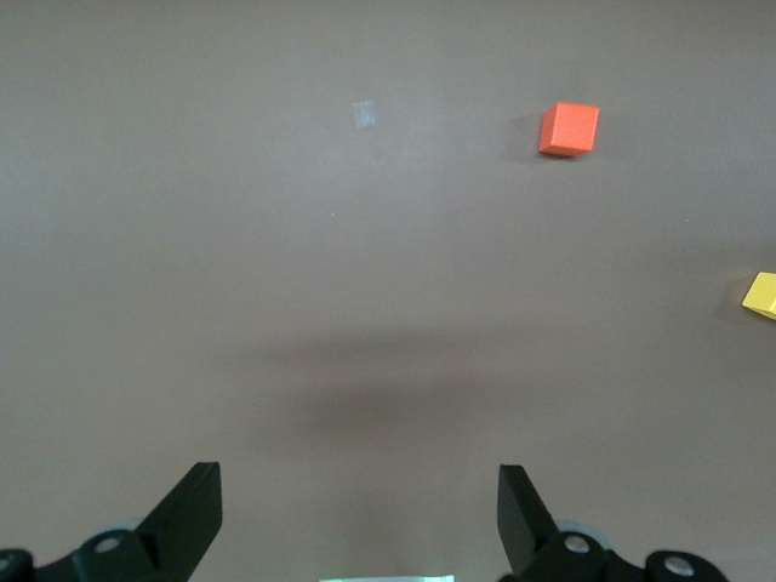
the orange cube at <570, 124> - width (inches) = 2.3
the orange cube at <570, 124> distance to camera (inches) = 21.2
